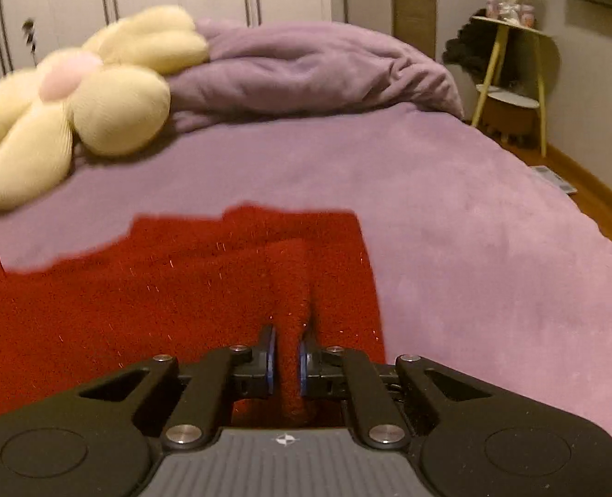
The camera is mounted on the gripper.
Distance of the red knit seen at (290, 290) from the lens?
Around 15.6 centimetres.

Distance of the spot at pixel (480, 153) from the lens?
Around 38.5 centimetres.

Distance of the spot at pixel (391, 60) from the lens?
Around 49.9 centimetres.

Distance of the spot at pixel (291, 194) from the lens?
Around 32.1 centimetres.

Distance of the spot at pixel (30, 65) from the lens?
Around 136.1 centimetres.

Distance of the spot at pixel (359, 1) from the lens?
Around 285.9 centimetres.

